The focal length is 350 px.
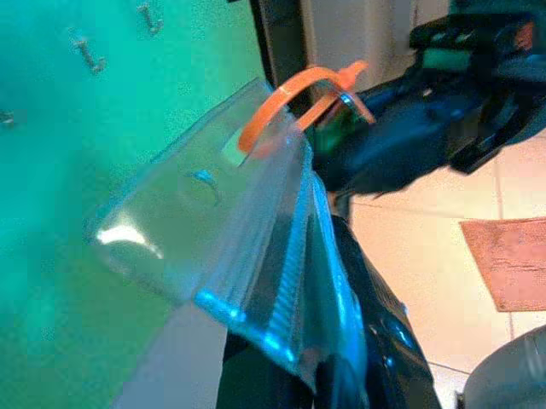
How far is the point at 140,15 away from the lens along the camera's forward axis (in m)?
0.349

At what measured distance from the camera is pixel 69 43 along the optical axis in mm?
287

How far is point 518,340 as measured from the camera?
46.4 centimetres

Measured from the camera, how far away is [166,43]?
38.9cm

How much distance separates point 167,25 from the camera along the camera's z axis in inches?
15.21
